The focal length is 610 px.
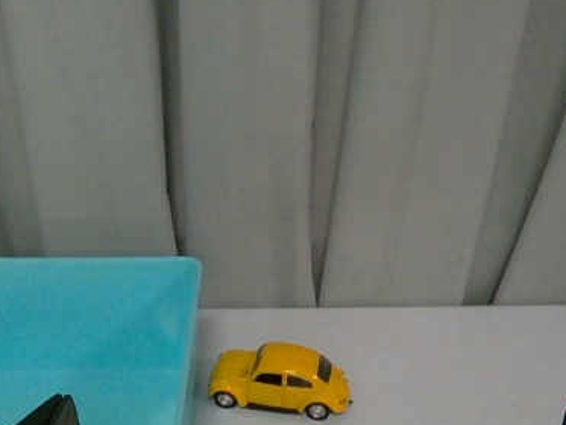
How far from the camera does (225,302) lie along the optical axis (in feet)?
1.819

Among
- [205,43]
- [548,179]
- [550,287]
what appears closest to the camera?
[205,43]

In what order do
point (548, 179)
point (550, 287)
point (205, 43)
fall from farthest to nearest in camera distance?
1. point (550, 287)
2. point (548, 179)
3. point (205, 43)

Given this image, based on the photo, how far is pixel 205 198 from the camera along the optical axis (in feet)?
1.631

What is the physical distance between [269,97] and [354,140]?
74 mm

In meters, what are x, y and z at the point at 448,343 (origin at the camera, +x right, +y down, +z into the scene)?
(0.143, 0.114, 0.522)

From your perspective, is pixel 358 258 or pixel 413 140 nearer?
pixel 413 140

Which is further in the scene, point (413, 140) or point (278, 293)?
point (278, 293)

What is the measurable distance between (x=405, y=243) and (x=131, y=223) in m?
0.235

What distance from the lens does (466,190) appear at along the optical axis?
507 mm

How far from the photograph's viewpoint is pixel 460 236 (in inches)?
20.90

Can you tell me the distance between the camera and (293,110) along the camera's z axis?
1.516 ft

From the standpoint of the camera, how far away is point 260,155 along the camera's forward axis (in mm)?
480

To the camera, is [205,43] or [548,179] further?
[548,179]

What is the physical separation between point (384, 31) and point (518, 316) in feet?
0.966

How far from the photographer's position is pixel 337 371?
1.454 ft

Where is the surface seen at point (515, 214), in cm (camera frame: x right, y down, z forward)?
(20.3, 0.3, 54.1)

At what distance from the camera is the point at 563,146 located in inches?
19.14

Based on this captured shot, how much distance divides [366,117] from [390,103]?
20 millimetres

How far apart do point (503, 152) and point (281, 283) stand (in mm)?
217

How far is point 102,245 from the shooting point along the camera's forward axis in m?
0.506

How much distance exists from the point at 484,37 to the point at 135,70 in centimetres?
24.7

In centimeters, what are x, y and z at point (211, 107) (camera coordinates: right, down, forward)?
(-5.3, -7.8, 45.8)
